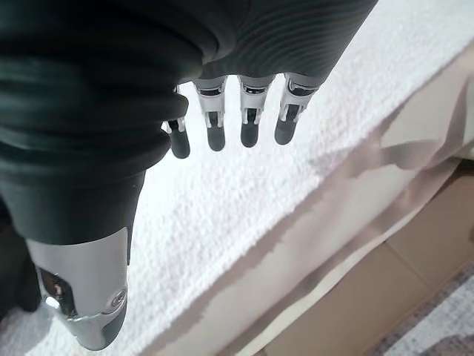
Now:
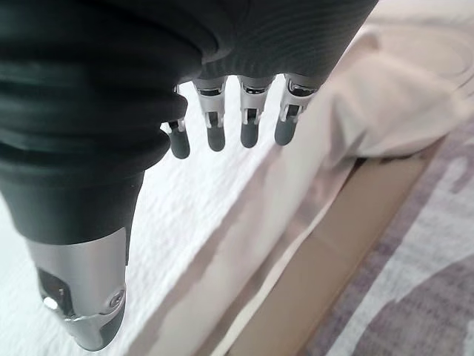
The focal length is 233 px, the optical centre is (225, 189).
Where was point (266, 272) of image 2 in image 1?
[324, 274]
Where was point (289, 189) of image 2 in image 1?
[376, 186]
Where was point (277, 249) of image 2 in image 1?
[342, 252]
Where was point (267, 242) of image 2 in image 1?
[334, 242]
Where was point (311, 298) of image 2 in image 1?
[372, 314]
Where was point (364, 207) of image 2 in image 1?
[459, 223]
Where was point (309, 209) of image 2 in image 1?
[390, 213]
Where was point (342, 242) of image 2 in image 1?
[423, 260]
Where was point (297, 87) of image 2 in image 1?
on the gripper
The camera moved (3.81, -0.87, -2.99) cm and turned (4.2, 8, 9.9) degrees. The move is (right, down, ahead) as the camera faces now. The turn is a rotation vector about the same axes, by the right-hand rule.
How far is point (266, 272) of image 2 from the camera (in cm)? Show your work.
Match in image 1: (324, 274)
Lens distortion: small
Without the rotation = (324, 274) rotated by (-4.2, -8, -9.9) degrees = (304, 274)
Disparity in x = 304 - 266 = 38 px
Pixels from centre = 304 - 225 = 79 px
Depth = (focal length * move right - pixels from centre * move ahead) / disparity = (233 * 3.81 - 79 * (-2.99)) / 38 = (887.73 - (-236.21)) / 38 = 1123.94 / 38 = 29.6 cm
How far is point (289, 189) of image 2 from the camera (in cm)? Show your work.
Match in image 1: (376, 186)
Lens distortion: small
Without the rotation = (376, 186) rotated by (-4.2, -8, -9.9) degrees = (332, 181)
Disparity in x = 332 - 289 = 43 px
Pixels from centre = 332 - 225 = 107 px
Depth = (focal length * move right - pixels from centre * move ahead) / disparity = (233 * 3.81 - 107 * (-2.99)) / 43 = (887.73 - (-319.93)) / 43 = 1207.66 / 43 = 28.1 cm
